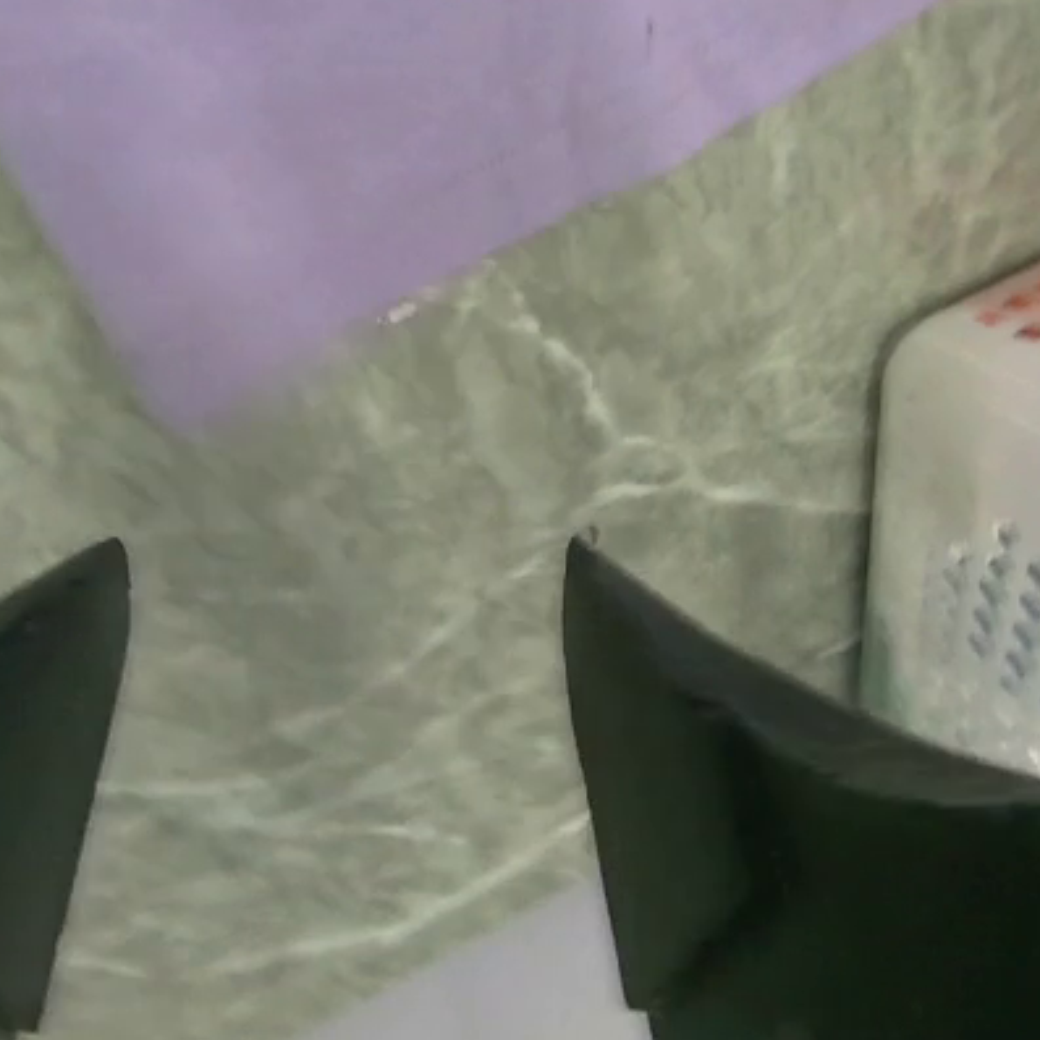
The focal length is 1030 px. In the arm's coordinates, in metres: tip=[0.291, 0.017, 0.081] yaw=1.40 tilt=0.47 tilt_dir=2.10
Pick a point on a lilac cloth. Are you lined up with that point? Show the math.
Lilac cloth: pixel (289, 61)
Where the gripper would land: (219, 342)
Error right in the picture ~ 0.016 m
Error up in the picture ~ 0.054 m
Picture right, in the arm's axes = (cos(yaw), sin(yaw)) = (cos(1.40), sin(1.40)) = (0.170, 0.985)
Picture up, in the arm's axes = (-sin(yaw), cos(yaw)) = (-0.985, 0.170)
Move = error right * picture right + error up * picture up = 0.016 * (0.170, 0.985) + 0.054 * (-0.985, 0.170) = (-0.050, 0.025) m
Target = tip + move = (0.291, 0.017) + (-0.050, 0.025) = (0.241, 0.042) m
Length of the move = sqrt((-0.050)**2 + 0.025**2) = 0.056 m
Lined up (within 0.02 m)? 0.056 >= 0.02, so no
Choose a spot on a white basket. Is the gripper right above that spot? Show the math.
White basket: pixel (1033, 475)
Where the gripper would land: (219, 342)
Error right in the picture ~ 0.163 m
Error up in the picture ~ -0.033 m
Picture right, in the arm's axes = (cos(yaw), sin(yaw)) = (cos(1.40), sin(1.40)) = (0.170, 0.985)
Picture up, in the arm's axes = (-sin(yaw), cos(yaw)) = (-0.985, 0.170)
Move = error right * picture right + error up * picture up = 0.163 * (0.170, 0.985) + (-0.033) * (-0.985, 0.170) = (0.060, 0.155) m
Target = tip + move = (0.291, 0.017) + (0.060, 0.155) = (0.351, 0.172) m
Length of the move = sqrt(0.060**2 + 0.155**2) = 0.166 m
Lined up (within 0.02 m)? 0.166 >= 0.02, so no
